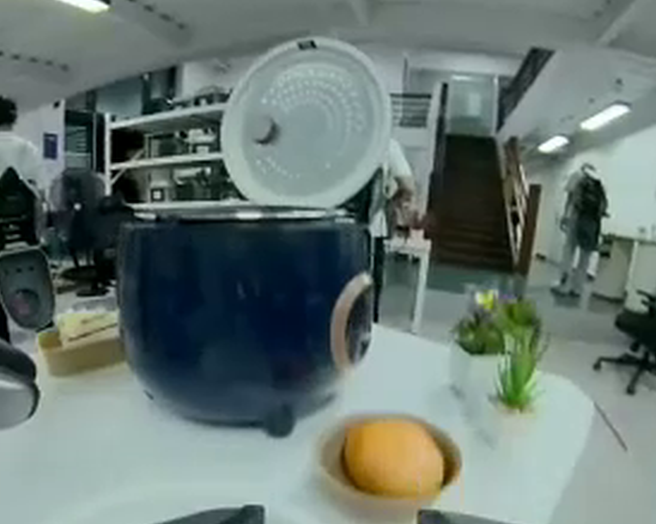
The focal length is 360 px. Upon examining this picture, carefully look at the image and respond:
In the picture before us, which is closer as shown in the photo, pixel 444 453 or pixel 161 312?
pixel 444 453

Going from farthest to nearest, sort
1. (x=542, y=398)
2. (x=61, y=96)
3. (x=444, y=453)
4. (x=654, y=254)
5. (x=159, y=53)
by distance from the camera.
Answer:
(x=61, y=96), (x=159, y=53), (x=654, y=254), (x=542, y=398), (x=444, y=453)

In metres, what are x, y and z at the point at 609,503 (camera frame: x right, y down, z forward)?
(1.146, 0.921, 1.006)

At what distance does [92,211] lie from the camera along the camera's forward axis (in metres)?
3.329

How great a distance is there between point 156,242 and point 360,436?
234 millimetres

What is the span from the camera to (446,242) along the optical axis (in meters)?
5.451

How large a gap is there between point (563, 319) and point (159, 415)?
3587 mm

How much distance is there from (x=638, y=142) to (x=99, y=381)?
530.8 cm

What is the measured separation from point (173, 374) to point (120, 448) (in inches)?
4.00

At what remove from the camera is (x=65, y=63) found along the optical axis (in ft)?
12.238

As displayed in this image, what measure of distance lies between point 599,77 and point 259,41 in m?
3.669

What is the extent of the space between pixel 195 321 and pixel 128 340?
0.340 feet

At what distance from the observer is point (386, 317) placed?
3.120 meters

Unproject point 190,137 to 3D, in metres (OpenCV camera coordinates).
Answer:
(-1.359, -1.269, 3.529)

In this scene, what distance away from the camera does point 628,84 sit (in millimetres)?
3424

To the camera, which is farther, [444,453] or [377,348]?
[377,348]

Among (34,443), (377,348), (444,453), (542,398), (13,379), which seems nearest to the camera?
(13,379)

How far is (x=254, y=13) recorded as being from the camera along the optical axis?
125.71 inches

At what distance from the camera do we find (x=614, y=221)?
392.3 centimetres

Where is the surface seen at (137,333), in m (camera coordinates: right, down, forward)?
(-0.183, 0.063, 0.320)

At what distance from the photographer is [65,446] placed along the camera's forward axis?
0.292 meters

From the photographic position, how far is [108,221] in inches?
128.31

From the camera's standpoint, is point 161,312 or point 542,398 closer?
point 161,312
